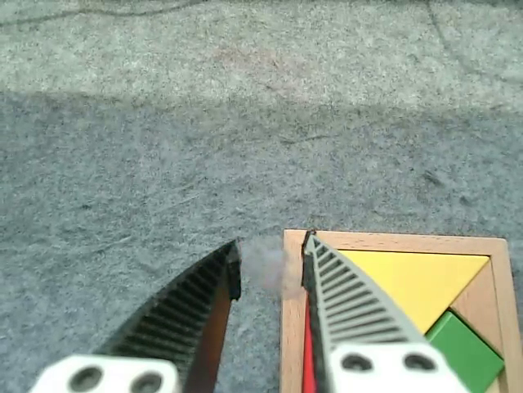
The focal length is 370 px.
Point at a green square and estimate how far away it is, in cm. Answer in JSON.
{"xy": [471, 358], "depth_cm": 18.0}
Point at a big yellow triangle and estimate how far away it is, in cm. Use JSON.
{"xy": [423, 282], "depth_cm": 19.0}
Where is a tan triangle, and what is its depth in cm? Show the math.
Location: (475, 304)
Edge pixels: (457, 313), (496, 308)
Span in pixels = sqrt((496 - 457)^2 + (313 - 308)^2) = 39 px
Physical span ≈ 2.1 cm
Depth = focal length * physical span / span in pixels = 370 * 2.1 / 39 = 19.9 cm
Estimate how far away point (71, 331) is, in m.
0.19
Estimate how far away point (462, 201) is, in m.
0.21
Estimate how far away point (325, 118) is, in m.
0.23
